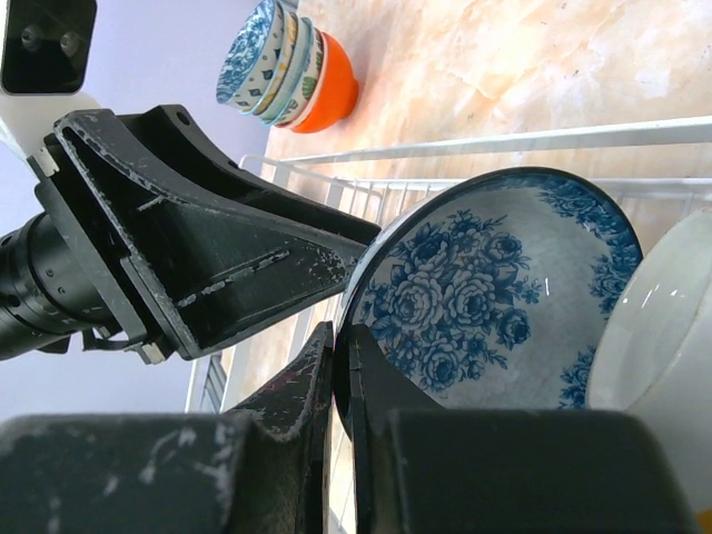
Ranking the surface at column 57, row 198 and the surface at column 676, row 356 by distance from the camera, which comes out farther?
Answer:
The surface at column 57, row 198
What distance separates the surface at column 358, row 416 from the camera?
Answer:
7.7cm
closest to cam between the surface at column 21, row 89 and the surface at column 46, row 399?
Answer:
The surface at column 21, row 89
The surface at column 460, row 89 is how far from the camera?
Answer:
34.8cm
